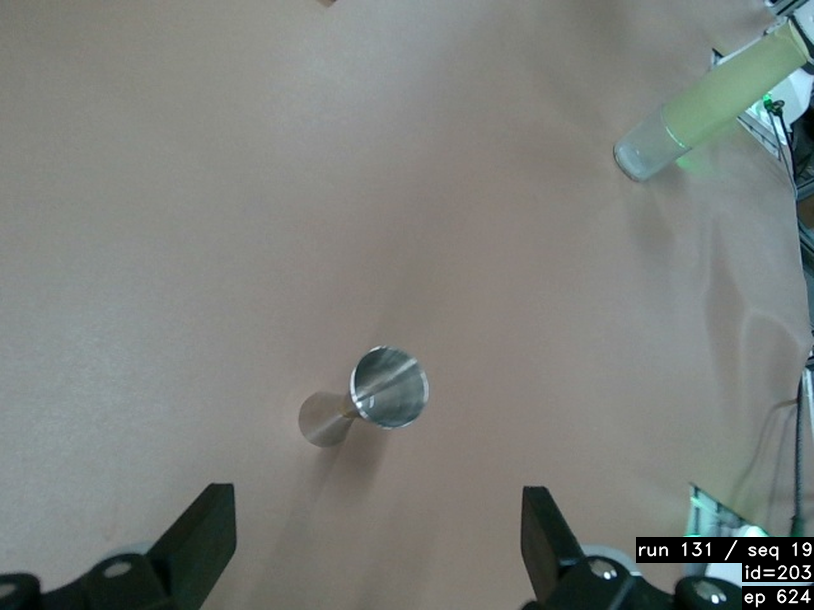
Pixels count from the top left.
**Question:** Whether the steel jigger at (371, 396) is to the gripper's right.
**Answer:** No.

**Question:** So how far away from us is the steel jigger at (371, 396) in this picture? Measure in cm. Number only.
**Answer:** 27.8

